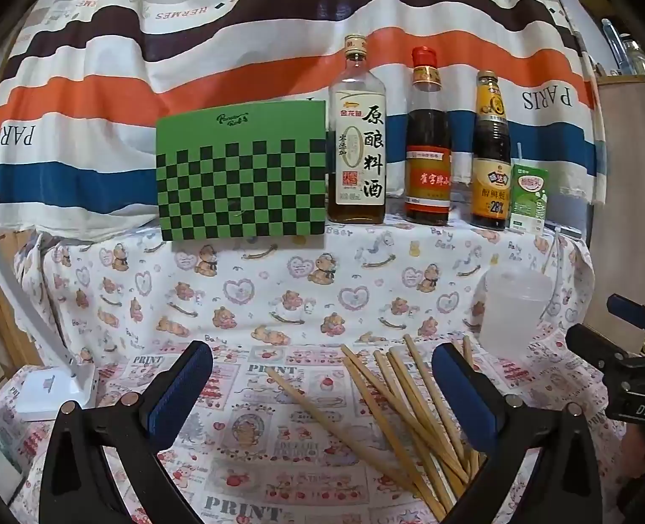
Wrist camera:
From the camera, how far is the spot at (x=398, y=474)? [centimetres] 13.7
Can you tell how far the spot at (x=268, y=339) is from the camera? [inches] 12.3
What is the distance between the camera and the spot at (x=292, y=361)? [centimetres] 28.1
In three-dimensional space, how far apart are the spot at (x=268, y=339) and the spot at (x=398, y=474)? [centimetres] 22.2
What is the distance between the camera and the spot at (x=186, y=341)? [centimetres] 29.9
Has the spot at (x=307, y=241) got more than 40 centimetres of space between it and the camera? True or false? False
